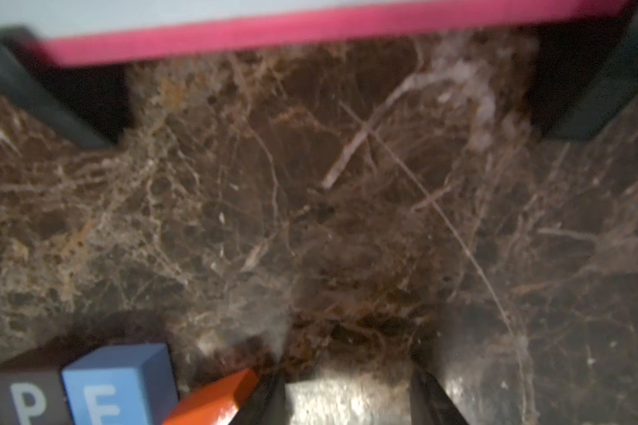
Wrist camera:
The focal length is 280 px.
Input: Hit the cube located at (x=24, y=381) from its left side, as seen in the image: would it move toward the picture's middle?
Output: yes
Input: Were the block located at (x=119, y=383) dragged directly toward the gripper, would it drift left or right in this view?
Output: right
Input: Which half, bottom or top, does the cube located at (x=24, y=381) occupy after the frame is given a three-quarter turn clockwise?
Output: bottom
